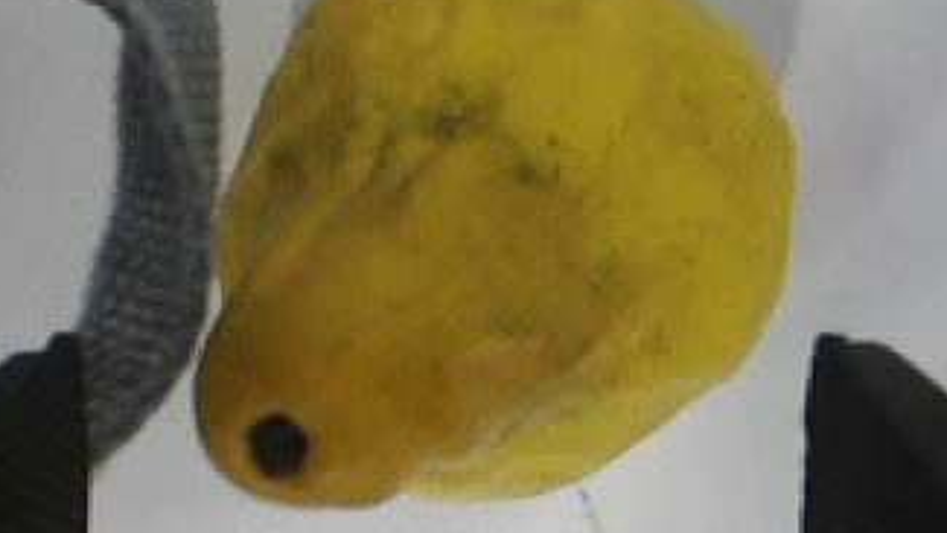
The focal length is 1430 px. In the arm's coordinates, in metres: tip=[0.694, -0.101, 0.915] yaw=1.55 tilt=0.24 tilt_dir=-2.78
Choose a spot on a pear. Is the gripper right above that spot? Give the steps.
Pear: pixel (502, 225)
Going straight down, the gripper lands at: (452, 341)
Gap right in the image: about 0.005 m
Gap up in the image: about 0.009 m
Image right, in the arm's axes = (cos(yaw), sin(yaw)) = (cos(1.55), sin(1.55)) = (0.021, 1.000)
Image up, in the arm's axes = (-sin(yaw), cos(yaw)) = (-1.000, 0.021)
Move = gap right * image right + gap up * image up = 0.005 * (0.021, 1.000) + 0.009 * (-1.000, 0.021) = (-0.009, 0.005) m
Goal = tip + move = (0.694, -0.101) + (-0.009, 0.005) = (0.685, -0.096) m
Length of the move = sqrt((-0.009)^2 + 0.005^2) = 0.010 m
Lined up (within 0.02 m)? 0.010 < 0.02, so yes
